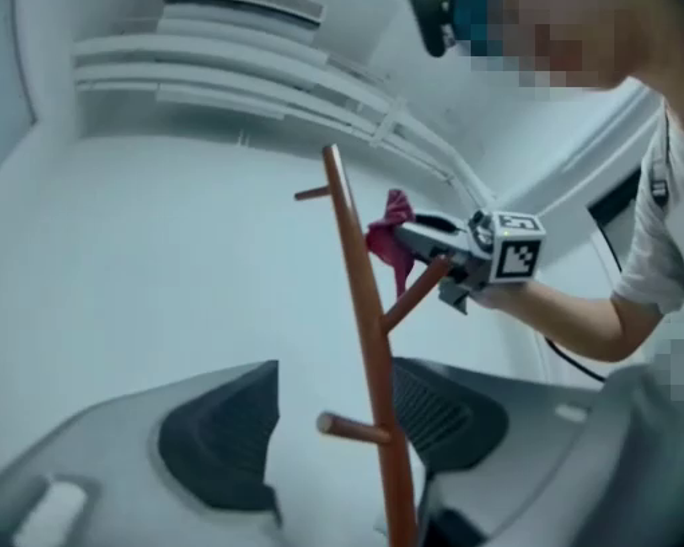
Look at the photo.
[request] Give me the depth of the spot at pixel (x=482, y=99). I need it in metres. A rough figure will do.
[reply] 1.4m
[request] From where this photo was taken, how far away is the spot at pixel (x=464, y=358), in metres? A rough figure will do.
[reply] 1.3m
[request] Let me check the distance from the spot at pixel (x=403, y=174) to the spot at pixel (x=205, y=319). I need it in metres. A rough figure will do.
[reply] 2.2m
